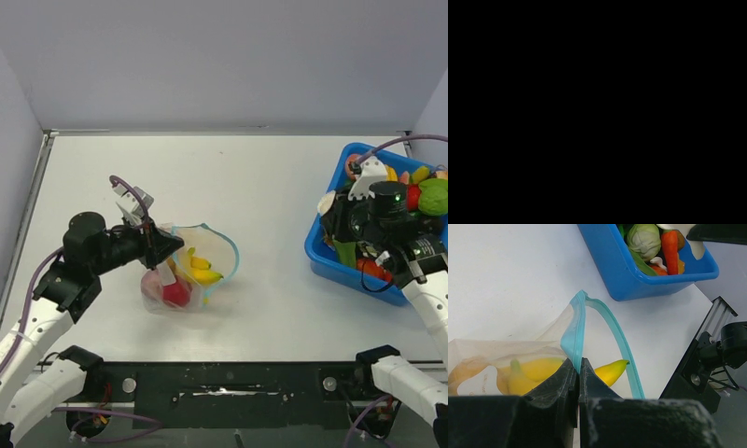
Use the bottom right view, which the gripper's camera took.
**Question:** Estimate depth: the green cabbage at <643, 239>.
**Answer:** Approximately 0.495 m.

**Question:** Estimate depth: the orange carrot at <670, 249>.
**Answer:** Approximately 0.540 m.

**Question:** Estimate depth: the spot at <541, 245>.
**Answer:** Approximately 0.480 m.

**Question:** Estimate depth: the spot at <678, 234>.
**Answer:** Approximately 0.566 m.

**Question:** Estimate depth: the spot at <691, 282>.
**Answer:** Approximately 0.497 m.

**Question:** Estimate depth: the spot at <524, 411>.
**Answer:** Approximately 0.038 m.

